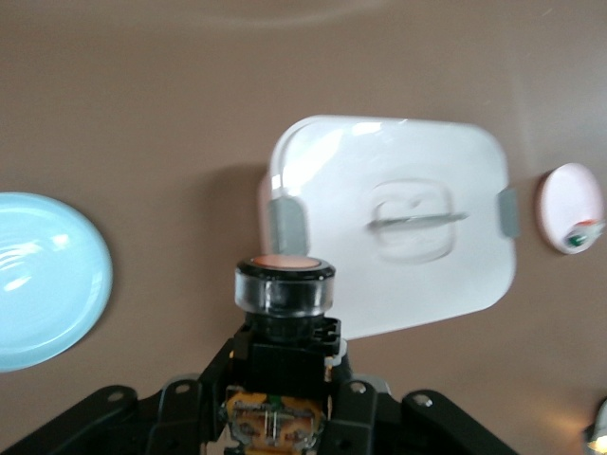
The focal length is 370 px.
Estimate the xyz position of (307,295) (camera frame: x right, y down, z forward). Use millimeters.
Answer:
(0, 21, 123)

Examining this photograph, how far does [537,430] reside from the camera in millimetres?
710

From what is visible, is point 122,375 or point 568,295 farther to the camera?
point 568,295

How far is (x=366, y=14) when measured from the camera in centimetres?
59.7

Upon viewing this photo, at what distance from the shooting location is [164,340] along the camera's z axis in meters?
0.46

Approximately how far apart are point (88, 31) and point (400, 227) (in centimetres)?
44.1

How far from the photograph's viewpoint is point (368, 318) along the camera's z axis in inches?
15.51

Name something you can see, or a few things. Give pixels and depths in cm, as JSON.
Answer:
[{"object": "switch", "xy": [285, 284], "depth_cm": 12.1}]

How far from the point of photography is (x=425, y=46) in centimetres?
64.3

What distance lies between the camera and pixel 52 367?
1.346 ft

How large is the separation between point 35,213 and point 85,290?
0.331ft

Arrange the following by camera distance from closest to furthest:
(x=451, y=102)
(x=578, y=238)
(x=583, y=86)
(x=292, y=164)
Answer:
(x=292, y=164) < (x=451, y=102) < (x=578, y=238) < (x=583, y=86)

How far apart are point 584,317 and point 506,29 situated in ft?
2.04

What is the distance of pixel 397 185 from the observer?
16.50 inches

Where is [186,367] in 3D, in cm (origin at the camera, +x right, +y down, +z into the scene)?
(-15.3, 17.3, 46.6)

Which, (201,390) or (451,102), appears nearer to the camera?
(201,390)

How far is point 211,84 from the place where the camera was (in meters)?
0.49

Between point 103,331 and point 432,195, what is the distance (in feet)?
1.38
